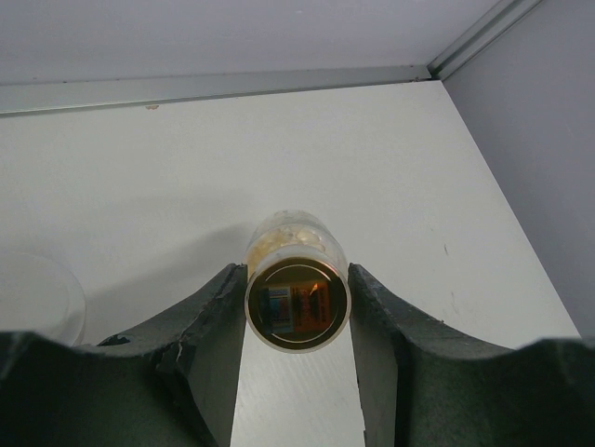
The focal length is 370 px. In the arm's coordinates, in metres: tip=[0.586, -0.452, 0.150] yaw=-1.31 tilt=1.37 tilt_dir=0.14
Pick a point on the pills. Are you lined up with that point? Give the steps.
Pills: pixel (284, 237)
Spot straight below the gripper: (298, 271)
Error right in the picture ≈ -0.011 m
Error up in the picture ≈ 0.009 m
Picture right, in the arm's axes = (cos(yaw), sin(yaw)) = (cos(-1.31), sin(-1.31)) = (0.258, -0.966)
Picture up, in the arm's axes = (-sin(yaw), cos(yaw)) = (0.966, 0.258)
Move = error right * picture right + error up * picture up = -0.011 * (0.258, -0.966) + 0.009 * (0.966, 0.258) = (0.006, 0.013) m
Target = tip + move = (0.586, -0.452) + (0.006, 0.013) = (0.592, -0.439) m
Distance to move = sqrt(0.006^2 + 0.013^2) = 0.014 m
Lined up (within 0.02 m)? 0.014 < 0.02, so yes
